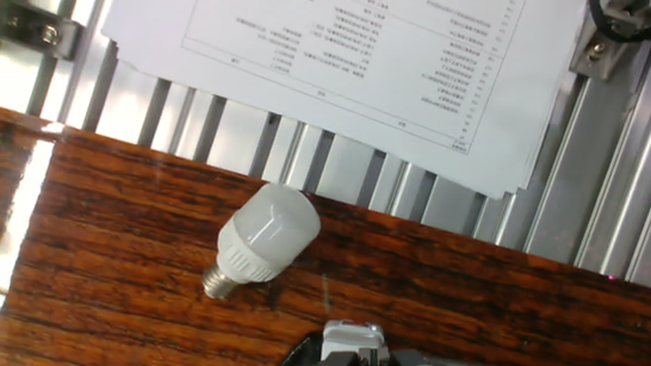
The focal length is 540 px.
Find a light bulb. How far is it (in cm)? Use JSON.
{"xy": [268, 231], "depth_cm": 33.1}
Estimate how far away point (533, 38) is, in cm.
38.1
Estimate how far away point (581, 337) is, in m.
0.393
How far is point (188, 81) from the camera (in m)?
0.376
